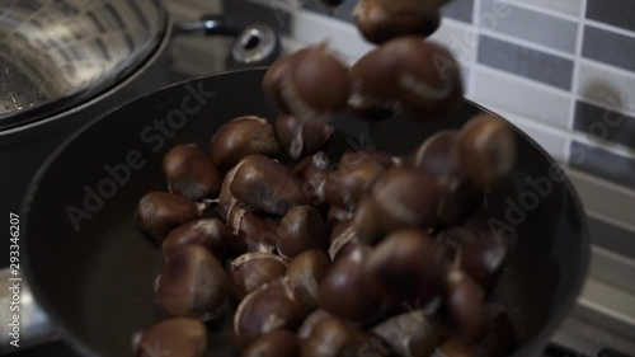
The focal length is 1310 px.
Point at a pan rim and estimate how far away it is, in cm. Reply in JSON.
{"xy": [89, 352], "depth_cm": 60.6}
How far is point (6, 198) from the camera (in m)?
0.775
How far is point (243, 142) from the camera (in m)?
0.726
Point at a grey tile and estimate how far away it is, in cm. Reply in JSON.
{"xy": [526, 62], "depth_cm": 80.3}
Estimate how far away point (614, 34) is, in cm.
75.5
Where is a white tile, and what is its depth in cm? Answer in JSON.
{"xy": [521, 98], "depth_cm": 81.6}
